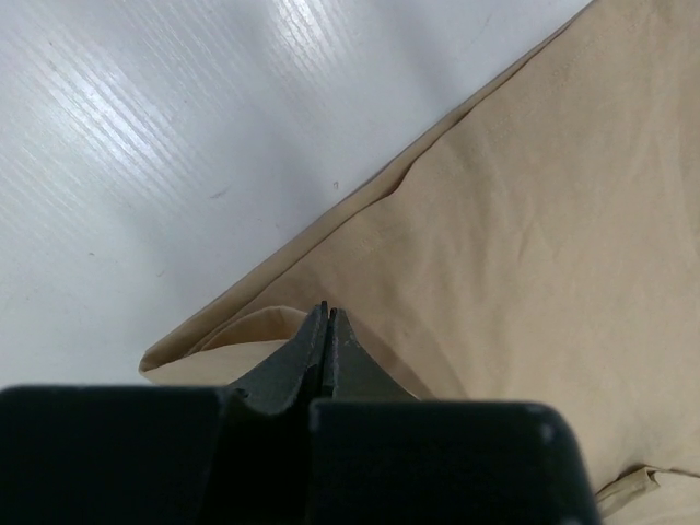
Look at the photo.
Q: Give me the range from the camera to the tan t-shirt located at (525,219). Measure in centimetres.
A: 23.4
Q: What's the z-distance of the surface at (115,53) from the camera, in centimetres?
A: 15.6
Q: Find the distance between the surface at (639,399) and the camera. Measure in centimetres.
A: 34.8
Q: Let me know the depth of the surface at (411,185). Measure in centimetres.
A: 20.5
Q: Does the surface at (328,226) sit beyond the 40 cm mark from the camera? Write 1 for yes and 0 for no.
A: 0
Q: Estimate the real-world distance between the tan t-shirt located at (525,219) and the surface at (171,365). Measure in centimetres.
A: 20.7
Q: the surface at (162,34) further from lens than the surface at (171,365)
Write 1 for yes and 0 for no.
A: 0
Q: what is distance of the surface at (396,219) to the camera
Measure in centimetres.
A: 21.4
